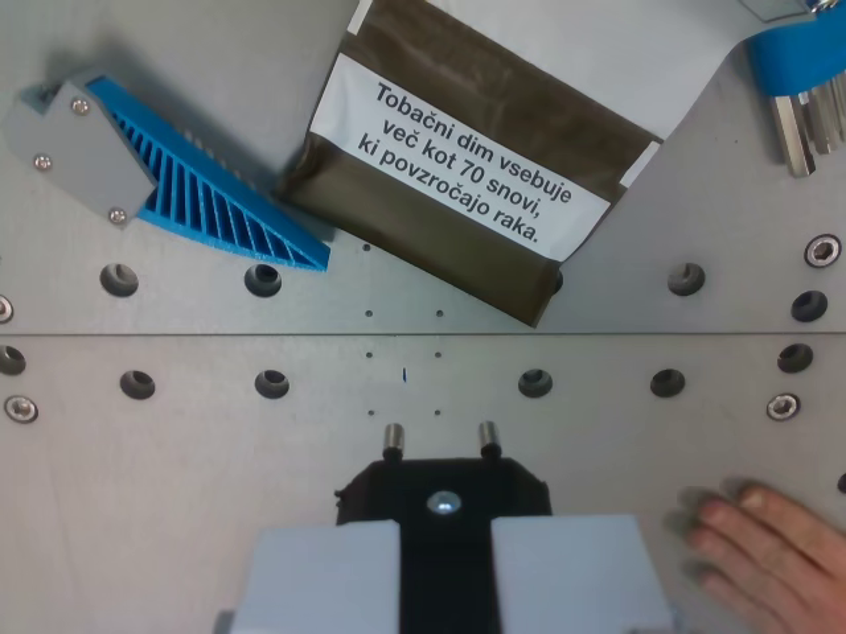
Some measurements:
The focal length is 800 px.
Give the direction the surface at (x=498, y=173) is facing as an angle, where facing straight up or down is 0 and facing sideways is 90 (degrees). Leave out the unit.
16

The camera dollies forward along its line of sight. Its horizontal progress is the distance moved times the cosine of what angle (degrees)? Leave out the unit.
64

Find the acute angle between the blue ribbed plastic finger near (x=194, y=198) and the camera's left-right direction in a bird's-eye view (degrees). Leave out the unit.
41

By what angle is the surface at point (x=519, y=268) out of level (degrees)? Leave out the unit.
5

